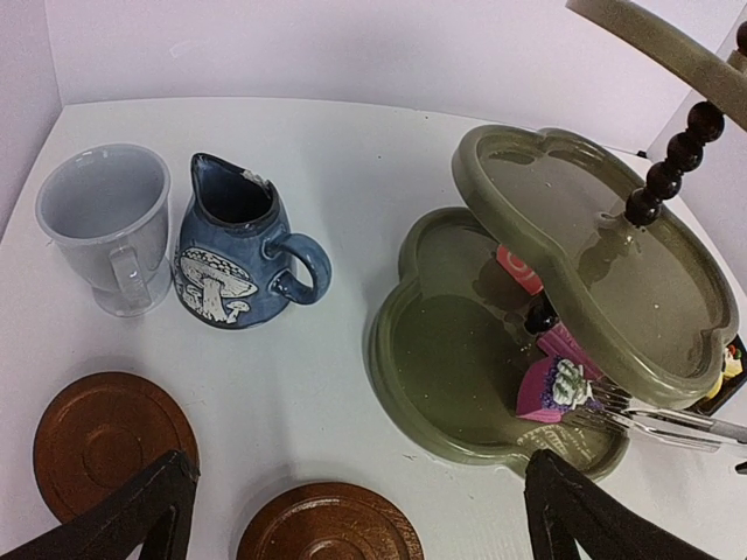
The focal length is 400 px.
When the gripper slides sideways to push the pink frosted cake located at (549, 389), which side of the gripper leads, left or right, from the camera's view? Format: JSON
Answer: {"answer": "right"}
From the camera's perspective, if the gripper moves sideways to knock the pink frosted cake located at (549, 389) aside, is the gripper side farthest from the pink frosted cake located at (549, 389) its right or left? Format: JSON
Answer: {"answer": "left"}
